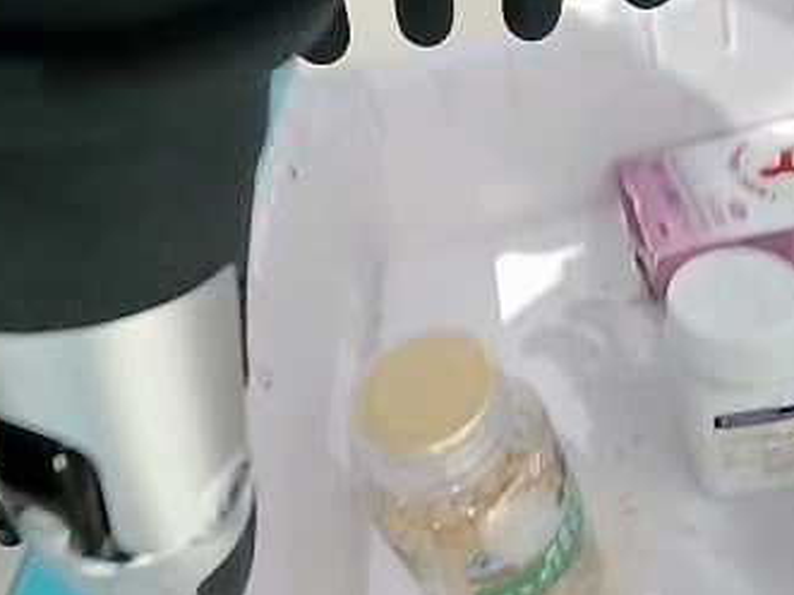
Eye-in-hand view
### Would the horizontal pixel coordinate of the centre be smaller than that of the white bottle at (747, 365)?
Yes

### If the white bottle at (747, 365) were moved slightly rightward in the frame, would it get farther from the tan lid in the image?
Yes

